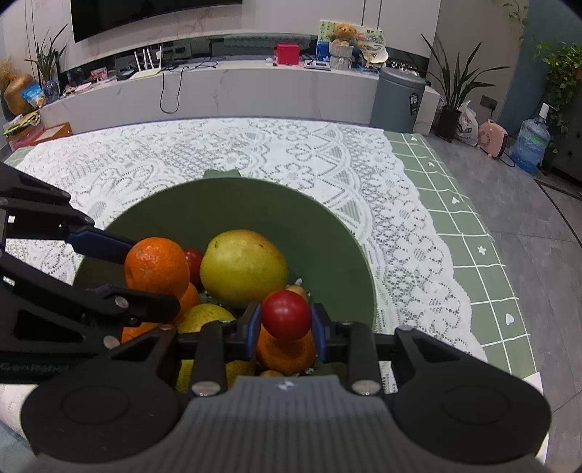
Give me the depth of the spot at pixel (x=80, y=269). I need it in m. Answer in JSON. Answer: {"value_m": 0.148}
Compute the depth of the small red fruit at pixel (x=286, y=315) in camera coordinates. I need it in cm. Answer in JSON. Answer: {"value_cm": 13.7}
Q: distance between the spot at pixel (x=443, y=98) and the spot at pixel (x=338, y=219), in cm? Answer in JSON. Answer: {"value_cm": 184.3}
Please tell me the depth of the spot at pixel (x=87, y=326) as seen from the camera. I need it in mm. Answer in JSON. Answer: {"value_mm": 83}
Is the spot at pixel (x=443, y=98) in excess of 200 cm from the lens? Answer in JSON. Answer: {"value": false}
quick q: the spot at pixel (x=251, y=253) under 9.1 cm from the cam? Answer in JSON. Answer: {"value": false}
